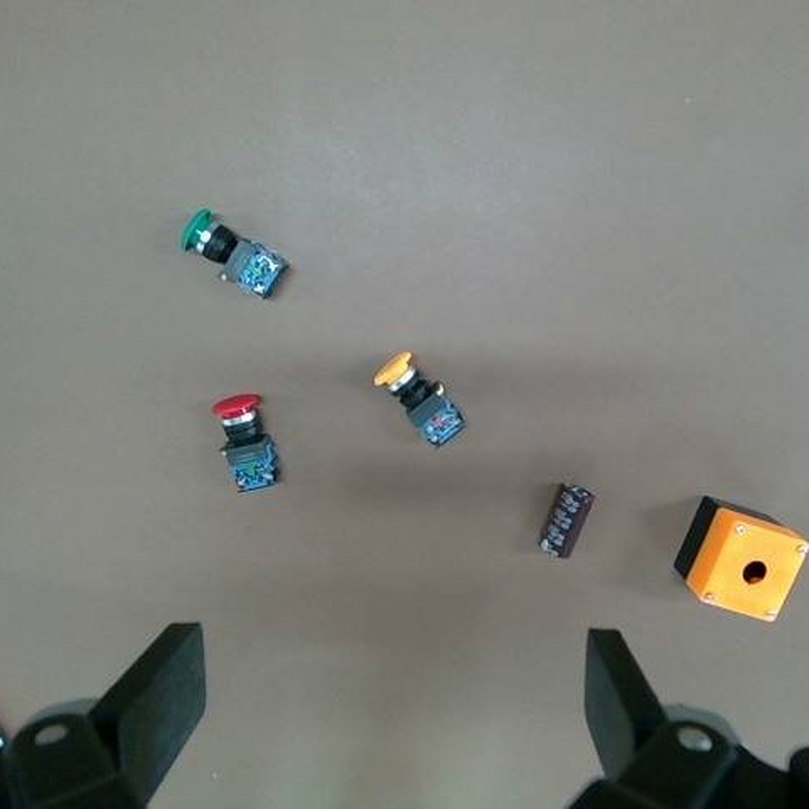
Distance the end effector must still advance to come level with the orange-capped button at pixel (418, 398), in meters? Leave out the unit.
0.387

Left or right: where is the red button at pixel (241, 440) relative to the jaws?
left

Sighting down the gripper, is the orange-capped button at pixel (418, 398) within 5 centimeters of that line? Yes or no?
yes

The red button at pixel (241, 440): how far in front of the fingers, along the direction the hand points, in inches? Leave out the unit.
15.4

